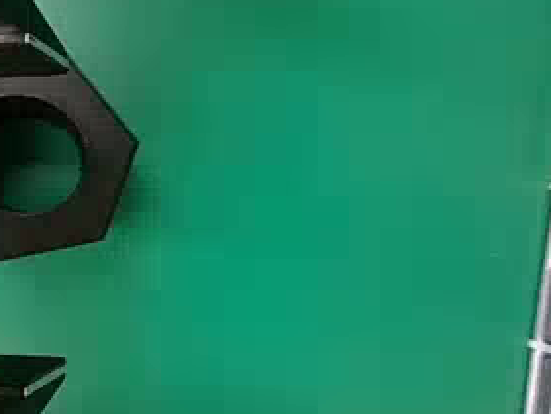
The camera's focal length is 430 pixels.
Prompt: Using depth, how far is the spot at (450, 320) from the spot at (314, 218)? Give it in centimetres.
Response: Estimated: 15.9 cm.

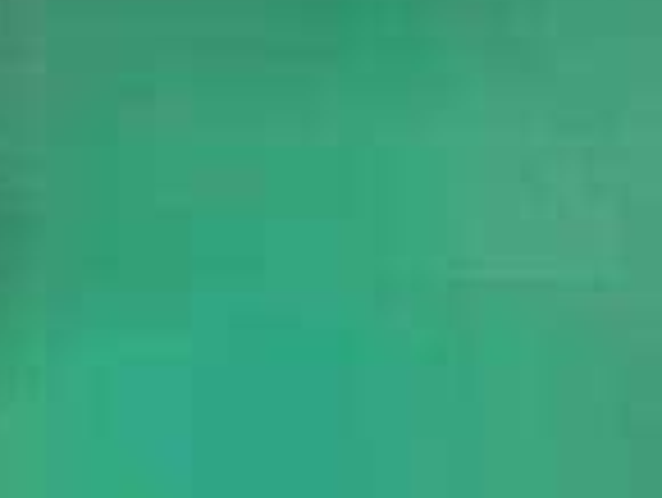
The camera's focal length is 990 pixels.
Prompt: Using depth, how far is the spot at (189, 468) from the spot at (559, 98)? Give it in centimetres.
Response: Estimated: 16.2 cm.

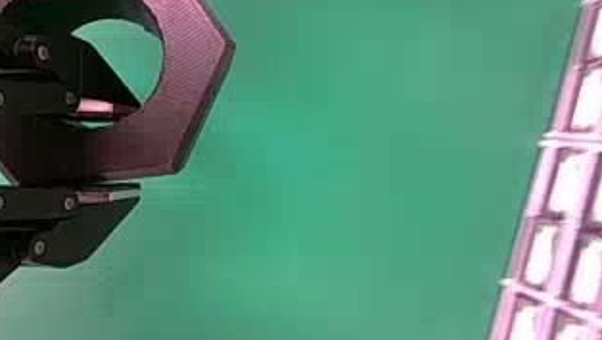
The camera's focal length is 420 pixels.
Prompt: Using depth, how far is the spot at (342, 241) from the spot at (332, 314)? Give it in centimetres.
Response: Estimated: 7.0 cm.

